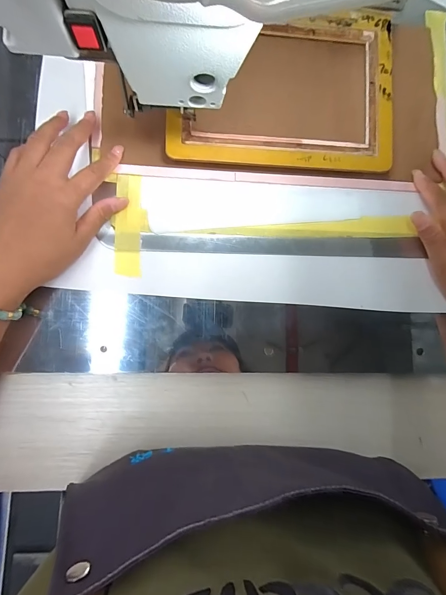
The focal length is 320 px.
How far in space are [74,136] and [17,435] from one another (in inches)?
11.18

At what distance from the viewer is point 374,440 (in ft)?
1.115

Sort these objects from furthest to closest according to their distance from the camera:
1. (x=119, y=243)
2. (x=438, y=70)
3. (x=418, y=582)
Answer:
(x=438, y=70), (x=119, y=243), (x=418, y=582)

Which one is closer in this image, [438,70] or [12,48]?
[12,48]

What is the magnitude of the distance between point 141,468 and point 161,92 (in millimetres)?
280

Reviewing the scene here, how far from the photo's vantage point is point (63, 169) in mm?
272

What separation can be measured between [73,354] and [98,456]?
0.102m

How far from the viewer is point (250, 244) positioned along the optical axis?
0.321m

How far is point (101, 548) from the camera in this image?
0.621ft

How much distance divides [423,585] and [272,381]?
17.7 centimetres

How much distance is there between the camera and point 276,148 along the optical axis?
313 millimetres

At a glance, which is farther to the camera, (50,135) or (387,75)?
(387,75)

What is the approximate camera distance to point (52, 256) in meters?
0.272

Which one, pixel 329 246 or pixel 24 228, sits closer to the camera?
pixel 24 228

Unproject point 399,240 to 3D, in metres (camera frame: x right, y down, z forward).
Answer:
(0.187, -0.060, 0.335)

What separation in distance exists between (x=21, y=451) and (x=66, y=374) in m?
0.082

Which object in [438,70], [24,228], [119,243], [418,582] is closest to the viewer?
[418,582]

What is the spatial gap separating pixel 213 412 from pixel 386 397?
18.6cm

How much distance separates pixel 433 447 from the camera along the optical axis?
0.346m

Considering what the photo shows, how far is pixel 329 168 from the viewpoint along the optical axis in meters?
0.318

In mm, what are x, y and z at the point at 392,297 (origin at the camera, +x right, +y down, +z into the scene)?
(180, 0, 339)

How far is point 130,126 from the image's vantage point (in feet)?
1.028

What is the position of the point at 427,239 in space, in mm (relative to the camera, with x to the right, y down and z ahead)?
(205, -58, 317)
